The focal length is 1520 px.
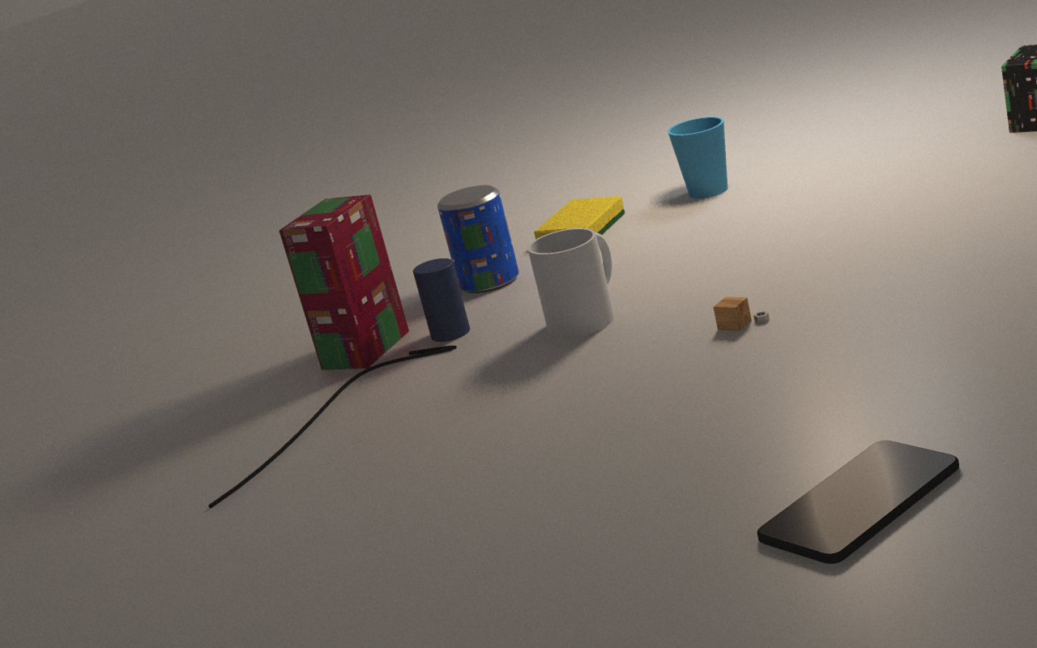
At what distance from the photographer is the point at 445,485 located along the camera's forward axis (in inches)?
52.42

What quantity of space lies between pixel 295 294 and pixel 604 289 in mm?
514

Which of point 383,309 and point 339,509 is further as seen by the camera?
point 383,309

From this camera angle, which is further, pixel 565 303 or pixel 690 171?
pixel 690 171

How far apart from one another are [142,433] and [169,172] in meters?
1.263

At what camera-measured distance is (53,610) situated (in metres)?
1.286

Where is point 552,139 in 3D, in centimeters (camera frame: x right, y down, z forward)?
(5.2, -28.6, 235.8)

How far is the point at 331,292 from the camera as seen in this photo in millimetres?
1612

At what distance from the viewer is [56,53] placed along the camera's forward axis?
15.770ft

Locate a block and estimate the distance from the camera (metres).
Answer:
[732,313], 1.491 metres

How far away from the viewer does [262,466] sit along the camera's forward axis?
1453 millimetres

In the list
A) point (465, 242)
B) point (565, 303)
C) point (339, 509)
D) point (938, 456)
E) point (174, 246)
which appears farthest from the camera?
point (174, 246)

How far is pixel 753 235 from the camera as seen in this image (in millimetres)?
1742

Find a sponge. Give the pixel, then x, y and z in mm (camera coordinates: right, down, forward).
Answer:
(584, 215), at (81, -133, 1878)

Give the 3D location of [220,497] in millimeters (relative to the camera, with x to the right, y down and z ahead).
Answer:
(-276, 161, 1408)

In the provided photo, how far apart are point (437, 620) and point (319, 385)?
1.773 feet

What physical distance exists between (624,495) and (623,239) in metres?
0.646

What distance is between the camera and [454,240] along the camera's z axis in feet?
5.769

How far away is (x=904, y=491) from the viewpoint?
1126 millimetres
